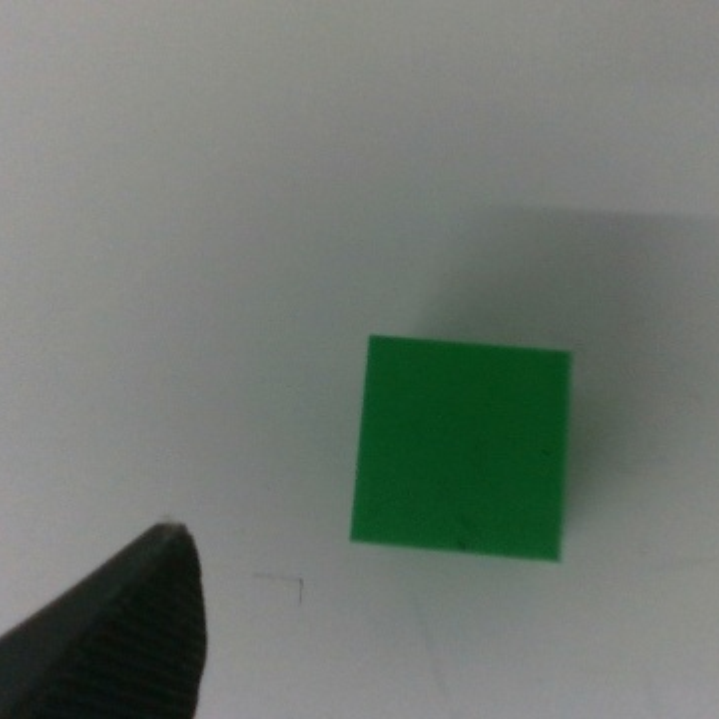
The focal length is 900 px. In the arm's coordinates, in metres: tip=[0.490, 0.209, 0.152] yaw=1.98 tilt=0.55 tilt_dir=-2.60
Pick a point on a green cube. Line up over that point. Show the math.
Green cube: pixel (460, 444)
Spot straight below the gripper: (492, 563)
Offset right in the image ≈ -0.007 m
Offset up in the image ≈ 0.029 m
Image right, in the arm's axes = (cos(yaw), sin(yaw)) = (cos(1.98), sin(1.98)) = (-0.398, 0.917)
Image up, in the arm's axes = (-sin(yaw), cos(yaw)) = (-0.917, -0.398)
Move = offset right × image right + offset up × image up = -0.007 × (-0.398, 0.917) + 0.029 × (-0.917, -0.398) = (-0.024, -0.018) m
Goal = tip + move = (0.490, 0.209) + (-0.024, -0.018) = (0.466, 0.191) m
Length of the move = √((-0.024)² + (-0.018)²) = 0.030 m
Lined up before moving (within 0.02 m)? 0.030 ≥ 0.02, so no
